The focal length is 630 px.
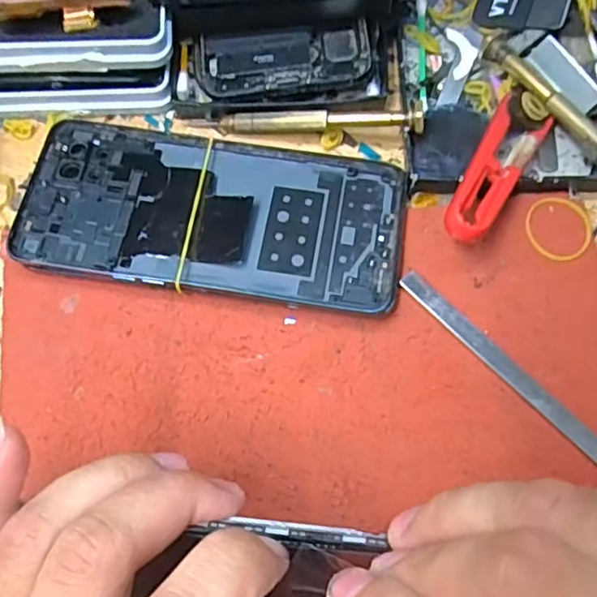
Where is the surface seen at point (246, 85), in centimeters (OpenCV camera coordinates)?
(-2.4, -9.6, 28.4)

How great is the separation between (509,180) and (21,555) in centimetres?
21.7

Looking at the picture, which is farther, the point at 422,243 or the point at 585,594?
the point at 422,243

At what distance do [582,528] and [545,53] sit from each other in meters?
0.227

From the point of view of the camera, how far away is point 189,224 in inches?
10.38

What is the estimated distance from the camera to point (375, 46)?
28.6cm

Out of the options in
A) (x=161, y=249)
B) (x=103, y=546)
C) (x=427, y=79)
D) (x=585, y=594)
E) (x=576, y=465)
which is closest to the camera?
(x=585, y=594)

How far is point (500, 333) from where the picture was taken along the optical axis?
26.0 cm

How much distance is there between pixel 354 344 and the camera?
10.27 inches

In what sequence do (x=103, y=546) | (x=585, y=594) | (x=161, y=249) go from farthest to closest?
(x=161, y=249) → (x=103, y=546) → (x=585, y=594)

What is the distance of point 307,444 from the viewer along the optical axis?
0.814ft

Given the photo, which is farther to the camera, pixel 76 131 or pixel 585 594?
pixel 76 131

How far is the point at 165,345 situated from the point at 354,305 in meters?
0.080

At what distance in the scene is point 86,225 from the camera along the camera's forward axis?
26.8cm

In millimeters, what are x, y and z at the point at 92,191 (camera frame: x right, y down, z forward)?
(-90, -47, 275)

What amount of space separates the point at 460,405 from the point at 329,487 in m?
0.061

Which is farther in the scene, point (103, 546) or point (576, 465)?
point (576, 465)

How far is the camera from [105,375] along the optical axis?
257 millimetres

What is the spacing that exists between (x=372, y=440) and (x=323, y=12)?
19.1 cm

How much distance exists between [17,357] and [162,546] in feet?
0.433

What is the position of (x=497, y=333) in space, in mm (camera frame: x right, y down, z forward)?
(82, 15, 260)

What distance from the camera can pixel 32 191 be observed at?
0.272m

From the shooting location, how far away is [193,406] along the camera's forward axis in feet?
0.832
